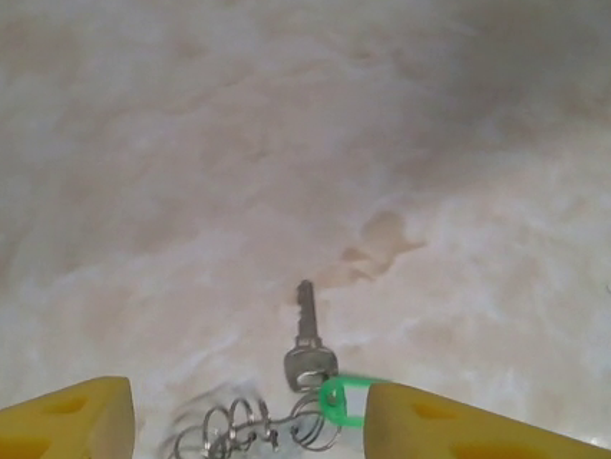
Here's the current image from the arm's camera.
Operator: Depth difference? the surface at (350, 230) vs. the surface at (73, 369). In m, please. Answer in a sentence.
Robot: That's about 0.044 m.
